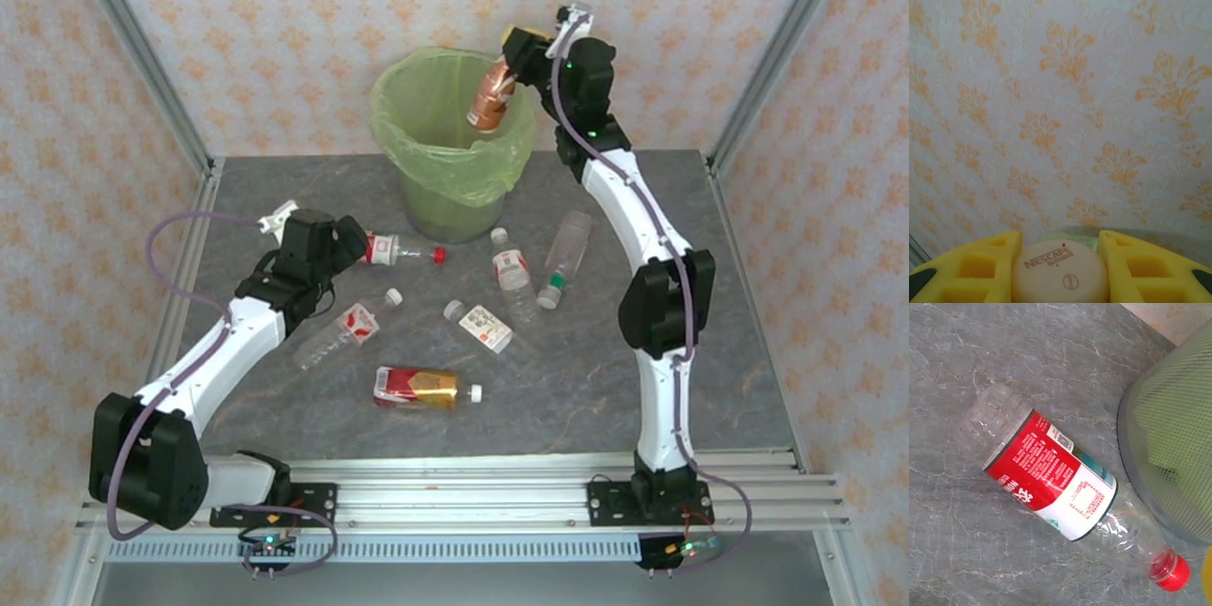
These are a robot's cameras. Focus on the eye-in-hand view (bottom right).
Question: Is the robot's tool lined up with the red-capped bottle at (1054,481), allowing 0.03 m of error? Return JSON.
Answer: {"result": false}

Question: How far forward must the end effector still travel before its fingertips draw level with the red-capped bottle at (1054,481)? Answer in meters. Roughly is fine. Return JSON.
Answer: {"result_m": 0.14}

